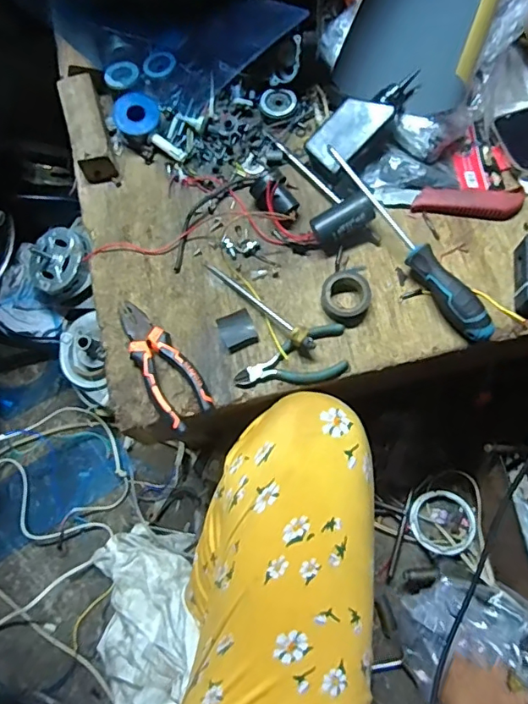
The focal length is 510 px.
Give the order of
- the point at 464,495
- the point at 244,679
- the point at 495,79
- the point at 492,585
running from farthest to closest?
1. the point at 464,495
2. the point at 492,585
3. the point at 495,79
4. the point at 244,679

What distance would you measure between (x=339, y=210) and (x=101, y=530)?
1.962 ft

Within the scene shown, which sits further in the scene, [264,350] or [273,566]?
[264,350]

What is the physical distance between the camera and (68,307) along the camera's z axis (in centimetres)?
89.5

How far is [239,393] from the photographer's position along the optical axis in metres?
0.515

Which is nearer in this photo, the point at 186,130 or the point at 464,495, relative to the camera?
the point at 186,130

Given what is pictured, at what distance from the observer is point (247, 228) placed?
0.572 meters

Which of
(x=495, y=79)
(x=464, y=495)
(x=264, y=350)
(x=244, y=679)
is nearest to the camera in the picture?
(x=244, y=679)

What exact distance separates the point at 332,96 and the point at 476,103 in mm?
164

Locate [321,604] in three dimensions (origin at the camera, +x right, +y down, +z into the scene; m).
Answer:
(0.049, 0.215, 0.437)

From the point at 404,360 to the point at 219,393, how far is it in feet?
0.625

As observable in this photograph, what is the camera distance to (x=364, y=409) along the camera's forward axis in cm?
77.8

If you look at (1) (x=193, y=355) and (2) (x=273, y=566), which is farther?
(1) (x=193, y=355)

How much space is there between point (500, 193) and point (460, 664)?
54.7 cm

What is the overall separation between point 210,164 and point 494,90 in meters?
0.338

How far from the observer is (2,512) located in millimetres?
800

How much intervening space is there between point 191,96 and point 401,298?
0.355m

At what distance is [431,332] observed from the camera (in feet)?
1.728

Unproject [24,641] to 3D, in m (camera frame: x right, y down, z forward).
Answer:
(-0.343, 0.416, 0.736)

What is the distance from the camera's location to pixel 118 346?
0.536 metres

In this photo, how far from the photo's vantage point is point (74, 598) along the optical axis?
76.2 centimetres

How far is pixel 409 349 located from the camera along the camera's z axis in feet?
1.715

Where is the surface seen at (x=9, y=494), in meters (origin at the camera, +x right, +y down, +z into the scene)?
(-0.400, 0.225, 0.807)
